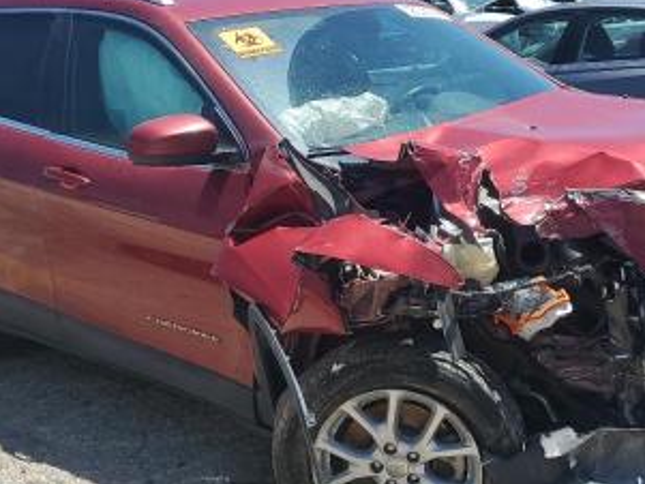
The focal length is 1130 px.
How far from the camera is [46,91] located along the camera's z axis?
4.70 metres

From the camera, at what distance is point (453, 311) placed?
127 inches

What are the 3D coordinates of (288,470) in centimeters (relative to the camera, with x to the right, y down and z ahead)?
(-11, 73, 361)

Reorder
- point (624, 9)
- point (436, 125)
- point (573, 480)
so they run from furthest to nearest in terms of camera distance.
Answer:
point (624, 9)
point (436, 125)
point (573, 480)

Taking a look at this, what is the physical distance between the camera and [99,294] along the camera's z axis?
173 inches

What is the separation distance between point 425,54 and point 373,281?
1603 millimetres

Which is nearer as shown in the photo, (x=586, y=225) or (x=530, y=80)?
(x=586, y=225)

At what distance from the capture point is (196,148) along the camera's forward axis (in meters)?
3.74

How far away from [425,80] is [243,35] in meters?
0.74

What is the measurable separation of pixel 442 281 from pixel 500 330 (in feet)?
1.07

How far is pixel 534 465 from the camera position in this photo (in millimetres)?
3231

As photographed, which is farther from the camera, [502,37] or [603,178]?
[502,37]

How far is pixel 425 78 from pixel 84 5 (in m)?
1.41

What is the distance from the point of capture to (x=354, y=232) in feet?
10.7

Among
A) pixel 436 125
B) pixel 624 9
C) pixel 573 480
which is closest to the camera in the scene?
pixel 573 480

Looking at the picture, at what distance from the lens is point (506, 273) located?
3.32 metres

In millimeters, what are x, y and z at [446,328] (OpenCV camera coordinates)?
(358, 249, 3230)

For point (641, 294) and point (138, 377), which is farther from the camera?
point (138, 377)

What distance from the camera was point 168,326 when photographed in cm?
409

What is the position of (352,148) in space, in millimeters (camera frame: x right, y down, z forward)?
(101, -312, 3778)

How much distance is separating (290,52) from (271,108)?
1.24ft

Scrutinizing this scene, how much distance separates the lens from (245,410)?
3910mm

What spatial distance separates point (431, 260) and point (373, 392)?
50 cm
